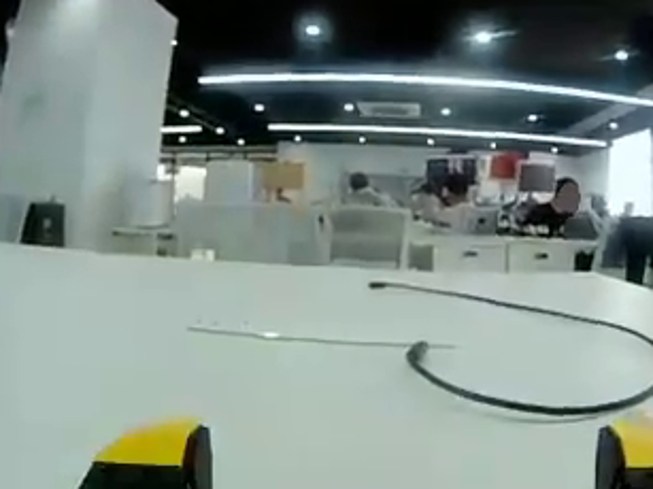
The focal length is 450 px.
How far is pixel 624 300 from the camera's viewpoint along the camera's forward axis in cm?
65.2

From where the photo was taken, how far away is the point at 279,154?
570.1 cm

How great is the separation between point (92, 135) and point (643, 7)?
4.431 m

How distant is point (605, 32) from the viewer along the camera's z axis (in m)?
3.397

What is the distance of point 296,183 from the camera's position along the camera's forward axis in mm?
3227

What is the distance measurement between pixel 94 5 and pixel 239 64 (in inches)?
114.62

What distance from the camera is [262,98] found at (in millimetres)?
5293

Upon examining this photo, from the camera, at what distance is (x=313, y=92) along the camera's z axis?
5.196 metres

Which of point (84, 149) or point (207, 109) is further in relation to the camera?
point (207, 109)

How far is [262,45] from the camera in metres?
4.774

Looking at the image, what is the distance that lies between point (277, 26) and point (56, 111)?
2568 mm

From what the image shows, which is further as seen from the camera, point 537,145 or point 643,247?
point 537,145

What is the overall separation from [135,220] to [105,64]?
1.069 metres

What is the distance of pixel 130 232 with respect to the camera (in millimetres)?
2573

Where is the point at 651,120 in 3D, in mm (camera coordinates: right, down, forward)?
(4379, -1663, 4784)

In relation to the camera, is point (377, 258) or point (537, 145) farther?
point (537, 145)

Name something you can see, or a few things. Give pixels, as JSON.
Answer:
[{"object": "black cable", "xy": [543, 409]}]

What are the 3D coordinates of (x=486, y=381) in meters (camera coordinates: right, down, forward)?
(0.131, 0.119, 0.353)
